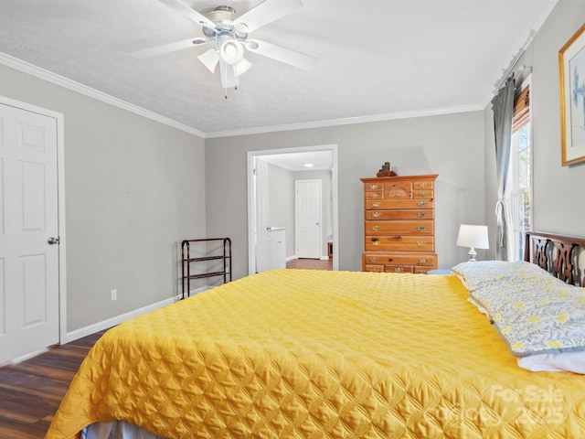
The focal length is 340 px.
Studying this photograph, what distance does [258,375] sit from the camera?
129 cm

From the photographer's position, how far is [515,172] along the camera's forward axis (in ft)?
10.2

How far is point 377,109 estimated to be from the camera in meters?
4.14

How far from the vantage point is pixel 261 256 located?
217 inches

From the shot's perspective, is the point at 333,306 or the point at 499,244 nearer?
the point at 333,306

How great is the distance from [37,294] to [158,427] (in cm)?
237

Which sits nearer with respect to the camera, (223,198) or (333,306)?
(333,306)

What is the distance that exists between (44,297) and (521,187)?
4336 mm

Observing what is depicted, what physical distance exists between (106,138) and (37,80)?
2.57 feet

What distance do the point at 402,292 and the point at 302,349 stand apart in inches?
44.2

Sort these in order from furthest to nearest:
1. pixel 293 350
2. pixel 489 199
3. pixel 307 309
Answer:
1. pixel 489 199
2. pixel 307 309
3. pixel 293 350

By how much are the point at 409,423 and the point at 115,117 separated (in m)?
3.96

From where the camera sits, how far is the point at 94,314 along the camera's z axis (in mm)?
3527

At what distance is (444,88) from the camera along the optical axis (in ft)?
11.5

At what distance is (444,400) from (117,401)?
51.0 inches

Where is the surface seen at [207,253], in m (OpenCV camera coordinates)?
(-1.30, 0.53, 5.25)

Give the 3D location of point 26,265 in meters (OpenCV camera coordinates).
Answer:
(-2.28, 0.40, 2.95)

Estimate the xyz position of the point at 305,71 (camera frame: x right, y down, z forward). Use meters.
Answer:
(0.12, -1.31, 3.04)

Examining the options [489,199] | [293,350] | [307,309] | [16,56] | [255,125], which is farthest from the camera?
[255,125]

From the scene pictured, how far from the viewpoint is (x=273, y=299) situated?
2098 mm

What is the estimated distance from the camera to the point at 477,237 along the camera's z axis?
3318mm

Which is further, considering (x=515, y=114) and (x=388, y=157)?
(x=388, y=157)

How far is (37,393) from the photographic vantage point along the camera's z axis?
7.73 ft
